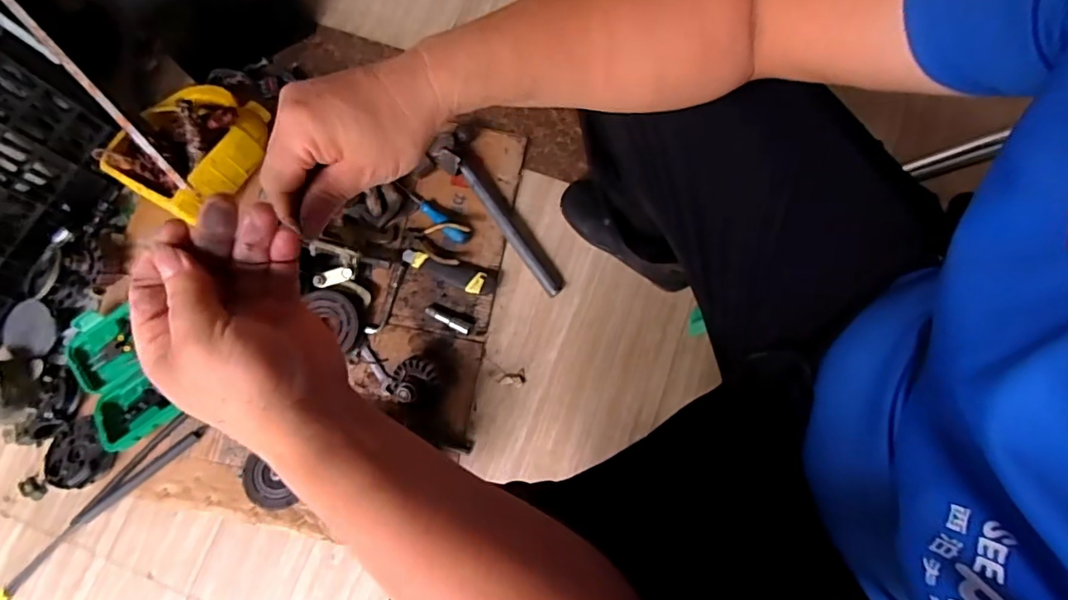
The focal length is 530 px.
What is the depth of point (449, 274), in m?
0.840
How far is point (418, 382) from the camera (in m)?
0.780
